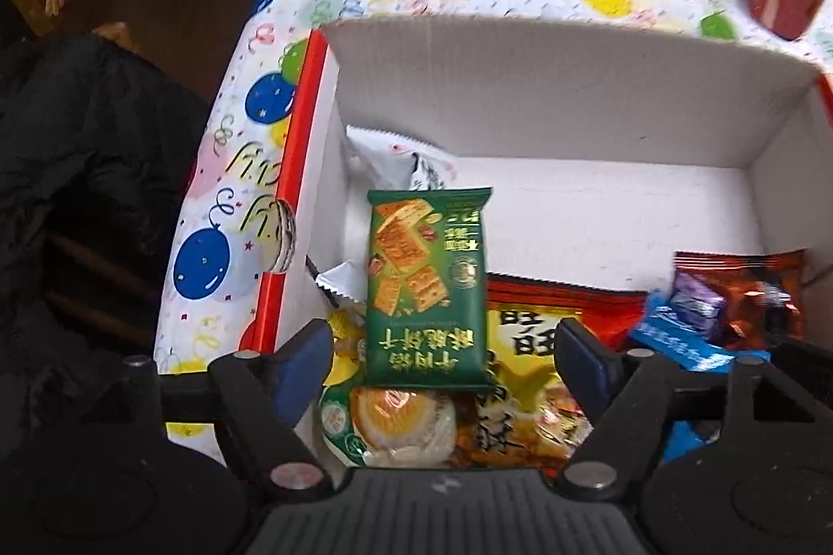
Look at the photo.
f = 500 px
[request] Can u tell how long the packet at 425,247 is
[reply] 0.082 meters.
